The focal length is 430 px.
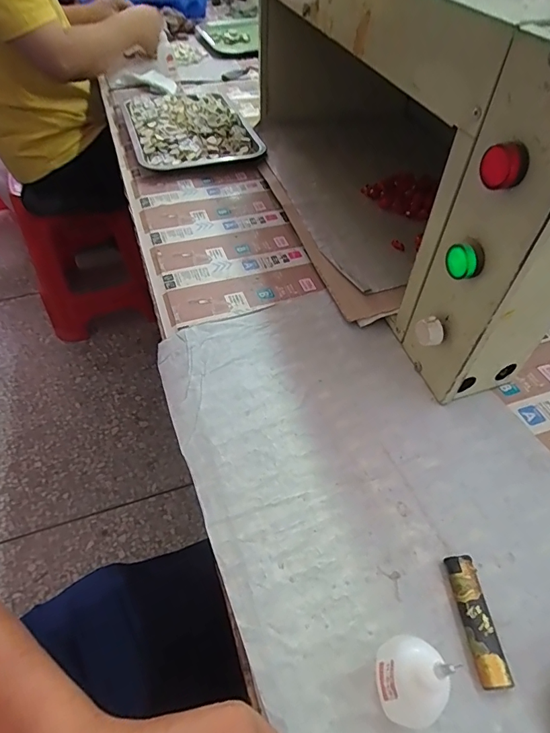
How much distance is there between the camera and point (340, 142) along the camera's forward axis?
0.693 meters

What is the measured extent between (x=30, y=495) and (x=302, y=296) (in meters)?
0.982

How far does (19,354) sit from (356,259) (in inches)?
50.57

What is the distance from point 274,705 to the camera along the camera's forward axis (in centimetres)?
27.4

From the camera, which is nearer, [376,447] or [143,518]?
[376,447]

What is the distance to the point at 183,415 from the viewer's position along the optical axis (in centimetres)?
41.3

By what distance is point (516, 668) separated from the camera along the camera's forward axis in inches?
11.35

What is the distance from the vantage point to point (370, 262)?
530mm

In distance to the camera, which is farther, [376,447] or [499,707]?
[376,447]

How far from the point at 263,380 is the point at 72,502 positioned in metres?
0.897

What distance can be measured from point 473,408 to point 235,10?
136.7 centimetres

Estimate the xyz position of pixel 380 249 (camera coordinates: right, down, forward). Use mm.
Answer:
(133, -147, 546)

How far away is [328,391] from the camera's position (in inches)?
17.07

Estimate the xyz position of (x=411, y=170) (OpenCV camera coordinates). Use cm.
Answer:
(19.2, -27.5, 60.8)

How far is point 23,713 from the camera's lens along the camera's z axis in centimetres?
23.0

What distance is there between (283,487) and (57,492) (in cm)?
97.6

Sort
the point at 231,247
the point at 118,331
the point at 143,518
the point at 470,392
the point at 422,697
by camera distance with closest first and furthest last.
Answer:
the point at 422,697 < the point at 470,392 < the point at 231,247 < the point at 143,518 < the point at 118,331

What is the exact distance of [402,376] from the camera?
444mm

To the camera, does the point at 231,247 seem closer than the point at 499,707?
No

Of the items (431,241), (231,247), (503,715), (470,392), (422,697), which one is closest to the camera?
(422,697)

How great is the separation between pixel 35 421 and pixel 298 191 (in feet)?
3.398

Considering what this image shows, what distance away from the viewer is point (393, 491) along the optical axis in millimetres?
367

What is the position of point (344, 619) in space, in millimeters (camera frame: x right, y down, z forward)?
(49, 179, 307)
